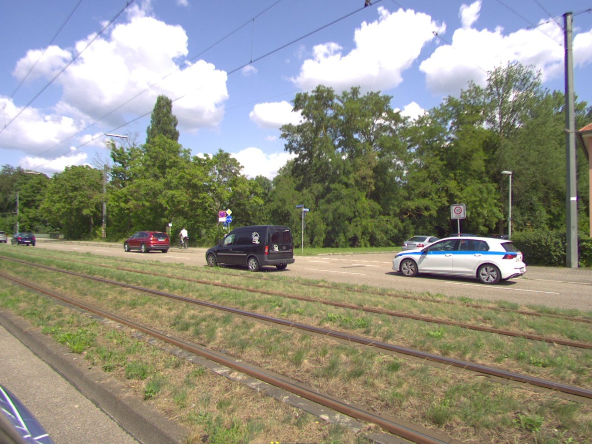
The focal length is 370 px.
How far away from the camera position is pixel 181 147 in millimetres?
43781

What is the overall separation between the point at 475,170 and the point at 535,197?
29.9 ft

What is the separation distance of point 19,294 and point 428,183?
125 ft

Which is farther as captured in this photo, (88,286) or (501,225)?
(501,225)

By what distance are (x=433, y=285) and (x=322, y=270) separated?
503 cm

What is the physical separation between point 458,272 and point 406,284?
7.95 feet

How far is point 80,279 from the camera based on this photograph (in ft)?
32.4

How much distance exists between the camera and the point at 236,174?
38.2 meters

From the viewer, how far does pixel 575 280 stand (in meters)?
12.2

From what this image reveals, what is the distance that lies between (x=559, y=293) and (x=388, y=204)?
31187mm

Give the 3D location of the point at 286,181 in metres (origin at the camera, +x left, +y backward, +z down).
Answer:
(0.97, -37.93, -4.04)

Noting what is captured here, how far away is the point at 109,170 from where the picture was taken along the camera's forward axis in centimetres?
5017

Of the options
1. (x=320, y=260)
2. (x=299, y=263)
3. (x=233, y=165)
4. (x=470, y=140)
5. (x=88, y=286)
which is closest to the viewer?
(x=88, y=286)

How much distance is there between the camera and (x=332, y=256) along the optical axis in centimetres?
2393

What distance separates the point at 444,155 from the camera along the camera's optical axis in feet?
142

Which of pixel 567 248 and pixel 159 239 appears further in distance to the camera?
pixel 159 239

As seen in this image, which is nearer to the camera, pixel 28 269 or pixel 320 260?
pixel 28 269

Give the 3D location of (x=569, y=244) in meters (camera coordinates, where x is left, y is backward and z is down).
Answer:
(-11.55, -15.29, 0.92)

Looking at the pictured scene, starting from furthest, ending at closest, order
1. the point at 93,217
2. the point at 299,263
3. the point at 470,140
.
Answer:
the point at 93,217, the point at 470,140, the point at 299,263

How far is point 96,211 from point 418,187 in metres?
44.3

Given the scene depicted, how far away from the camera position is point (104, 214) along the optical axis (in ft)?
173

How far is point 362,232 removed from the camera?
3923cm

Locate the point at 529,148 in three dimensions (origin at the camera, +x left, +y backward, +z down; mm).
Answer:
(-25585, -39852, -7860)
